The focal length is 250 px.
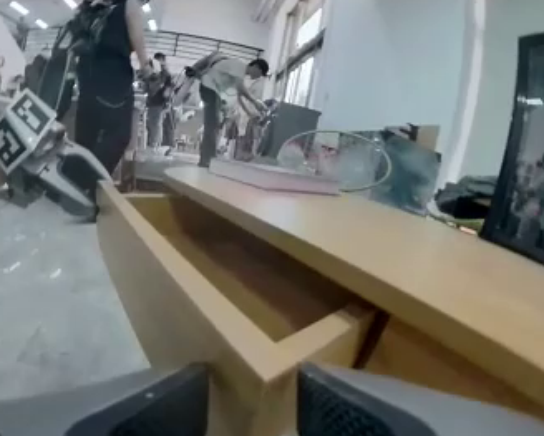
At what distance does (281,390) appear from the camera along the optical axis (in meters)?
0.092

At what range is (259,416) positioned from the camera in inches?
3.45

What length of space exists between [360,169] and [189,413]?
62.89 inches

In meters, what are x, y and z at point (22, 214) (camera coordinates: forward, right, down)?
(1.097, -1.505, -0.052)

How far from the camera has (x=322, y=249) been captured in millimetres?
156

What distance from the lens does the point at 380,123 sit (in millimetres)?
2165

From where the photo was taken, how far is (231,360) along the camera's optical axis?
94mm

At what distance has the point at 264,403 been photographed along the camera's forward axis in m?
0.087

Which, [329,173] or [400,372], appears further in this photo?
[329,173]

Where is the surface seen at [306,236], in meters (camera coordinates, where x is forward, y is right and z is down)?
(0.177, 0.025, 0.013)

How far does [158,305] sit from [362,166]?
155.4 centimetres

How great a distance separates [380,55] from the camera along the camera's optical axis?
219.7 cm

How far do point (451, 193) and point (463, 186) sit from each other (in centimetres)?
7.2

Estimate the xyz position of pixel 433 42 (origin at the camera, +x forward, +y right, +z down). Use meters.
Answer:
(1.579, 1.280, -1.396)

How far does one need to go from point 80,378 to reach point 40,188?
0.432 m

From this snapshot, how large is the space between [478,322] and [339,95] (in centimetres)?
330.6

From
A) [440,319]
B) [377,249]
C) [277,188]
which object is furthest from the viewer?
[277,188]

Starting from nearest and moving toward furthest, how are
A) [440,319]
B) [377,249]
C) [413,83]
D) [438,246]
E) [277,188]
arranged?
[440,319] < [377,249] < [438,246] < [277,188] < [413,83]

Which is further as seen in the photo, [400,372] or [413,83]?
[413,83]

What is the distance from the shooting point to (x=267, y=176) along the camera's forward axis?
1.250 feet

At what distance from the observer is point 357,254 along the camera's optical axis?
161mm

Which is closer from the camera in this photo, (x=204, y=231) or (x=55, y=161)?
(x=55, y=161)

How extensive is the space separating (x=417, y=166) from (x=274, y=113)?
1589mm
